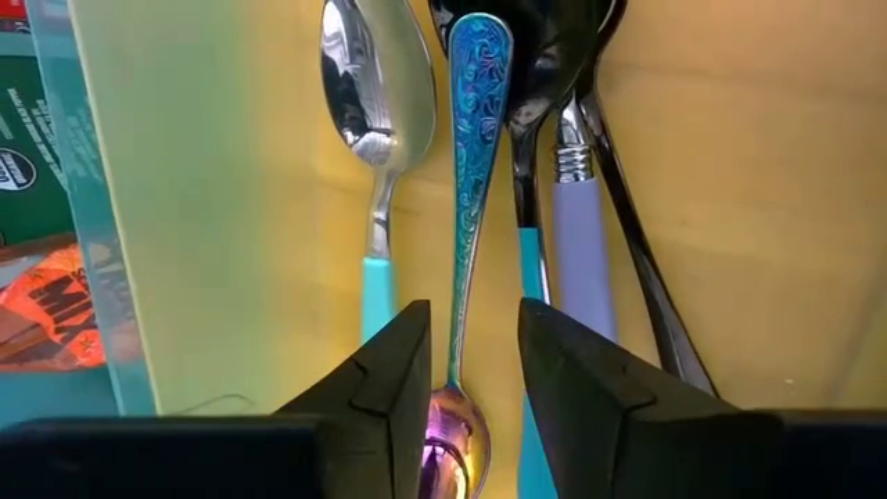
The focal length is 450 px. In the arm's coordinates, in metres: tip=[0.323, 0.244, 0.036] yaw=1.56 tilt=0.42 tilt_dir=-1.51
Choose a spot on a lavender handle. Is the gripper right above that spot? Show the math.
Lavender handle: at (582, 250)
Going straight down, the gripper lands at: (517, 277)
Offset right in the picture ~ 0.017 m
Offset up in the picture ~ 0.009 m
Picture right, in the arm's axes = (cos(yaw), sin(yaw)) = (cos(1.56), sin(1.56)) = (0.011, 1.000)
Picture up, in the arm's axes = (-sin(yaw), cos(yaw)) = (-1.000, 0.011)
Move = offset right * picture right + offset up * picture up = 0.017 * (0.011, 1.000) + 0.009 * (-1.000, 0.011) = (-0.009, 0.017) m
Goal = tip + move = (0.323, 0.244) + (-0.009, 0.017) = (0.314, 0.261) m
Length of the move = sqrt((-0.009)**2 + 0.017**2) = 0.019 m
Lined up (within 0.02 m)? 0.019 < 0.02, so yes
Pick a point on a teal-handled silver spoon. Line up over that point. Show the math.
Teal-handled silver spoon: at (370, 125)
Going straight down, the gripper lands at: (517, 277)
Offset right in the picture ~ -0.044 m
Offset up in the picture ~ 0.043 m
Picture right, in the arm's axes = (cos(yaw), sin(yaw)) = (cos(1.56), sin(1.56)) = (0.011, 1.000)
Picture up, in the arm's axes = (-sin(yaw), cos(yaw)) = (-1.000, 0.011)
Move = offset right * picture right + offset up * picture up = -0.044 * (0.011, 1.000) + 0.043 * (-1.000, 0.011) = (-0.043, -0.044) m
Goal = tip + move = (0.323, 0.244) + (-0.043, -0.044) = (0.280, 0.200) m
Length of the move = sqrt((-0.043)**2 + (-0.044)**2) = 0.062 m
Lined up already (within 0.02 m)? 0.062 >= 0.02, so no
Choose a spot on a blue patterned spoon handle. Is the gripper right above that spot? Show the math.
Blue patterned spoon handle: at (476, 153)
Going straight down, the gripper lands at: (517, 277)
Offset right in the picture ~ -0.012 m
Offset up in the picture ~ 0.037 m
Picture right, in the arm's axes = (cos(yaw), sin(yaw)) = (cos(1.56), sin(1.56)) = (0.011, 1.000)
Picture up, in the arm's axes = (-sin(yaw), cos(yaw)) = (-1.000, 0.011)
Move = offset right * picture right + offset up * picture up = -0.012 * (0.011, 1.000) + 0.037 * (-1.000, 0.011) = (-0.037, -0.012) m
Goal = tip + move = (0.323, 0.244) + (-0.037, -0.012) = (0.286, 0.232) m
Length of the move = sqrt((-0.037)**2 + (-0.012)**2) = 0.039 m
Lined up (within 0.02 m)? 0.039 >= 0.02, so no
